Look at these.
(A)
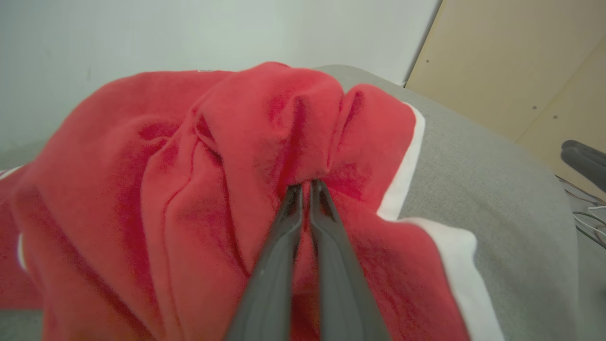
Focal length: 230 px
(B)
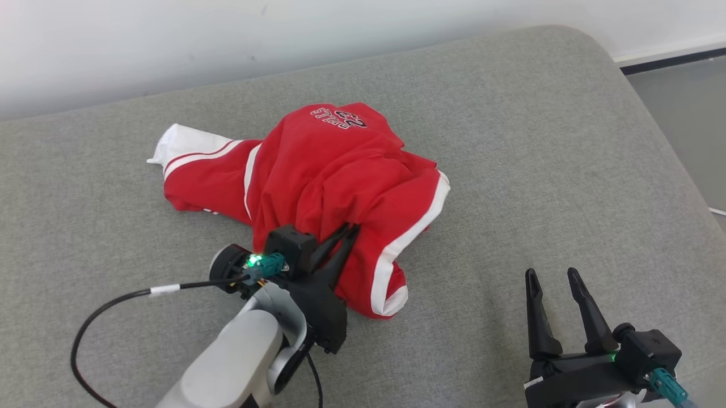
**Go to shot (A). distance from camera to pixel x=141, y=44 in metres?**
Approximately 0.349 m

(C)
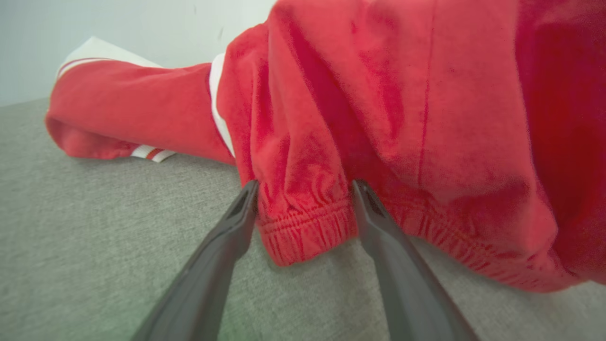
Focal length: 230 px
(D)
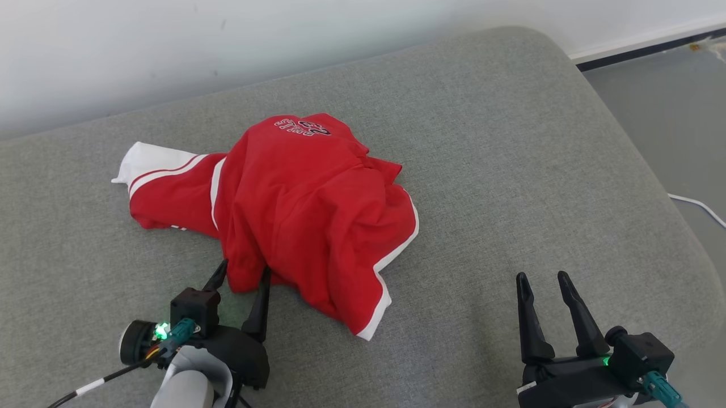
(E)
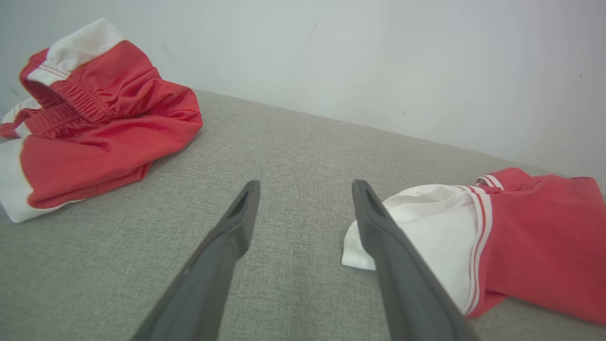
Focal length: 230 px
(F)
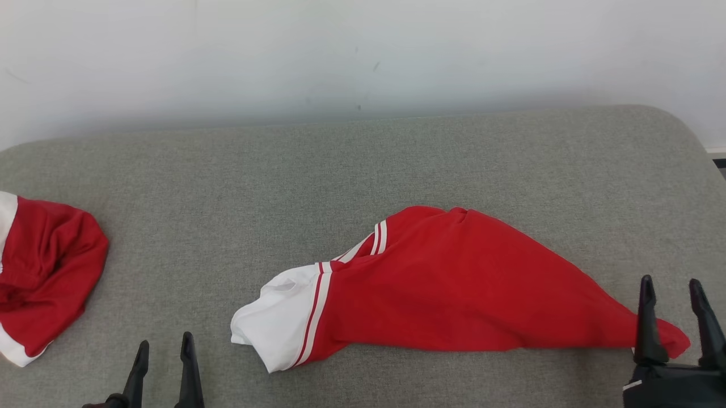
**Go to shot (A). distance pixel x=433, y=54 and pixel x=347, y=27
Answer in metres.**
Approximately 0.532 m

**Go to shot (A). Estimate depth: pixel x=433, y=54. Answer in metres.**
Approximately 0.964 m

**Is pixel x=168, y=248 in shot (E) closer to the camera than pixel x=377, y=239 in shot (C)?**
Nope

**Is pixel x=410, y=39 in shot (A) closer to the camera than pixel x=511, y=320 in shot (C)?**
Nope

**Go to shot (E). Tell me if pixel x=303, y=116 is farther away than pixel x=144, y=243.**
Yep

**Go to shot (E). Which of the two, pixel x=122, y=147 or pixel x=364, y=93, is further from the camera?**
Pixel x=364, y=93

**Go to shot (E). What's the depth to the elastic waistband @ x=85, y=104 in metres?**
Approximately 0.184 m

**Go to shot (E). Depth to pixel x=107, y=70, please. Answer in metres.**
Approximately 0.205 m

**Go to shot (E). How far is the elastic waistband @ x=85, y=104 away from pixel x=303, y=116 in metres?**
Approximately 0.283 m

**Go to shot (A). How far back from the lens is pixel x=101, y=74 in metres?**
Approximately 0.333 m

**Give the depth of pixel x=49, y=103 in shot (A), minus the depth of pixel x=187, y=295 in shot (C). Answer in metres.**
0.246 m

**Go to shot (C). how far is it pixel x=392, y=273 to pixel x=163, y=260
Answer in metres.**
Approximately 0.088 m

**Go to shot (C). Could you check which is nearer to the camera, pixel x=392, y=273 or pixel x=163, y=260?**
Pixel x=392, y=273

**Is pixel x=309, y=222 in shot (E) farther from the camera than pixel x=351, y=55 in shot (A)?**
Nope

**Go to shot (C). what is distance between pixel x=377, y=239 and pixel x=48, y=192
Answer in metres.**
Approximately 0.154 m

